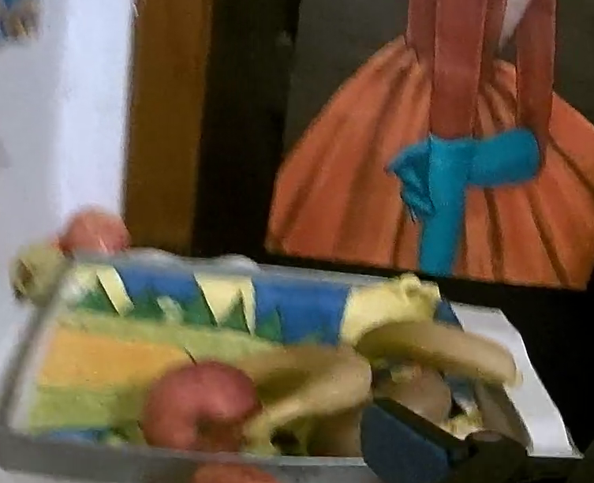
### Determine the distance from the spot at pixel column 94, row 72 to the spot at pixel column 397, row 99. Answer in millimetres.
438 millimetres

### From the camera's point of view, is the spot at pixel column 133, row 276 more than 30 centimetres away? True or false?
true

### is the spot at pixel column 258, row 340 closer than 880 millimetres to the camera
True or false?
true

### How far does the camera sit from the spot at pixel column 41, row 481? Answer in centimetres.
30.7 centimetres

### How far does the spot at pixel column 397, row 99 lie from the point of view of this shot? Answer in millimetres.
819 millimetres

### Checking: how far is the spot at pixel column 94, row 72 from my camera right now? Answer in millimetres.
559 millimetres

